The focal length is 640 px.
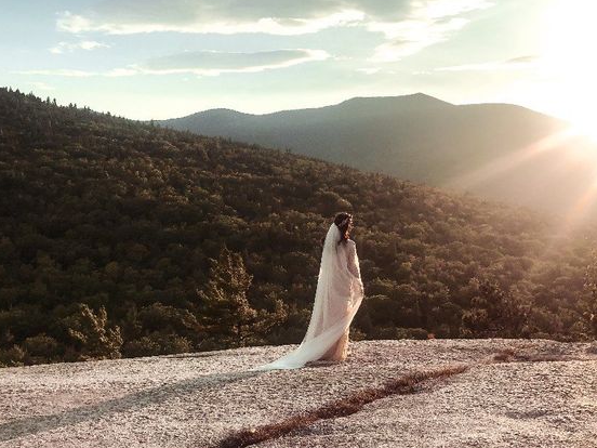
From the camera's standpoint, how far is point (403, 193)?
142 feet

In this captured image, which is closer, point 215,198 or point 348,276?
point 348,276

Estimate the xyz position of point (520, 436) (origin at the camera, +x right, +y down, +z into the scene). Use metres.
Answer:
(2.18, 2.08, 6.28)

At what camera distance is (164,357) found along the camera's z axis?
40.3 ft

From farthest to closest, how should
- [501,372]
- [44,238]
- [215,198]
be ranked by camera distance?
[215,198] → [44,238] → [501,372]

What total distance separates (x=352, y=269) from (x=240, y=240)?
2096 centimetres

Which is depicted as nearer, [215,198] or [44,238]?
[44,238]

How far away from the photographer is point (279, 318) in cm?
1963

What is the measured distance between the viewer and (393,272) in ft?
94.7

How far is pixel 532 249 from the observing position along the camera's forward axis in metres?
34.5

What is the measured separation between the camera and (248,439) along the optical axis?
21.6 ft

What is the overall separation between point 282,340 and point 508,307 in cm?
657

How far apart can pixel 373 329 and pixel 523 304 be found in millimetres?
6083

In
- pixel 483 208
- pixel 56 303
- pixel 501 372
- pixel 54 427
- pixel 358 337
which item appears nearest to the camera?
pixel 54 427

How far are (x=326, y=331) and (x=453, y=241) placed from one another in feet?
82.5

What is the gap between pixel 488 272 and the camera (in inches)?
1130

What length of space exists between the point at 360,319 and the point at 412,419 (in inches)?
628

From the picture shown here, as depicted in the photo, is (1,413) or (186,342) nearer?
(1,413)

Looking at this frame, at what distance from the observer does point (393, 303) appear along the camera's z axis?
24.4 meters

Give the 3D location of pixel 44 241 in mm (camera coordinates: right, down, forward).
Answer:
(-12127, 854, 30272)

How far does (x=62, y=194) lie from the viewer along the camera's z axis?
1457 inches

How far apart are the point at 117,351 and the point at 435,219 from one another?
84.6 ft

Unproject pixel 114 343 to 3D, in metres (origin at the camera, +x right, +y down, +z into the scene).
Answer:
(-4.86, 3.15, 16.69)
